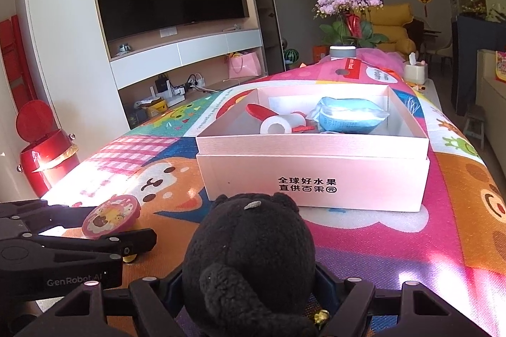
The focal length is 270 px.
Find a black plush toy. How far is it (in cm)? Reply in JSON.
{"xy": [248, 266], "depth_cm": 9.4}
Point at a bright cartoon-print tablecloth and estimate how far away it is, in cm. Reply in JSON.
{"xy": [461, 213], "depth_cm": 18.3}
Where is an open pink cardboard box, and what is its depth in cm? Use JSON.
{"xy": [314, 173], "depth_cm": 20.6}
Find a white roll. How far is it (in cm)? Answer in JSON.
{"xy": [280, 123], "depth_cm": 22.7}
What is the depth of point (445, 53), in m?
2.518
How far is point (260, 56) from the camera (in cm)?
244.6
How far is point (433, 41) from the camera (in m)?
2.784
